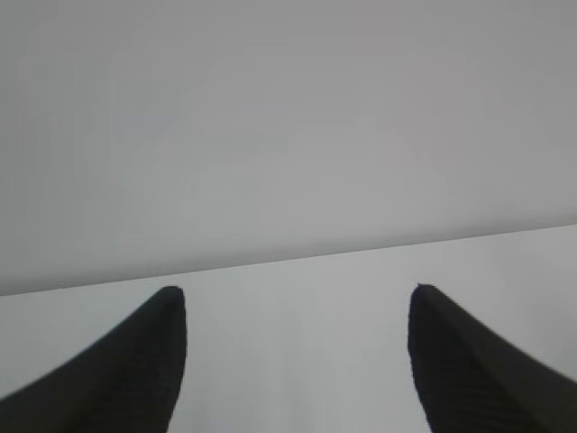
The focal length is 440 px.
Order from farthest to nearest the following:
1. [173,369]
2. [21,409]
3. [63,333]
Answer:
[63,333] > [173,369] > [21,409]

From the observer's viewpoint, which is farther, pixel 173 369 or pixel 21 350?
pixel 21 350

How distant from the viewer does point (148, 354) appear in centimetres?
8.9

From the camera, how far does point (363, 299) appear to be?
442mm

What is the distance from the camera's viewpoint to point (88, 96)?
1.247 feet

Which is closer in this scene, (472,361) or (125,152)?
(472,361)

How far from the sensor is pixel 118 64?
36.5 centimetres

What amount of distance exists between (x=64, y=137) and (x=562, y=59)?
452 mm

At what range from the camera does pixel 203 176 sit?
0.445m

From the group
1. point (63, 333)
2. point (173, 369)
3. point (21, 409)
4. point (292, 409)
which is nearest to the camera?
point (21, 409)

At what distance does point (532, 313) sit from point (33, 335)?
0.480 m

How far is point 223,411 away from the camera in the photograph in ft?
1.193

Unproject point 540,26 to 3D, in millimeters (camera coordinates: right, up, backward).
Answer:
(213, 148, -379)

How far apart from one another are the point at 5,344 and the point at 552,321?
0.518 meters

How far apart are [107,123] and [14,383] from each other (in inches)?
9.82

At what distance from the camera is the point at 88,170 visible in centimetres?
42.7

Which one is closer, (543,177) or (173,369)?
(173,369)

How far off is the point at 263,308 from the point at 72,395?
0.385 m

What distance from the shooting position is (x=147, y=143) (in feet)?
1.358

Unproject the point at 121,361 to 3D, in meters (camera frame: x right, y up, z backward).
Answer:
(-0.029, -0.028, -0.078)

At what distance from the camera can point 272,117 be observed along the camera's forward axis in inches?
16.08

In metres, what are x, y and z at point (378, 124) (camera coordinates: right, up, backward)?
(0.086, 0.073, -0.425)
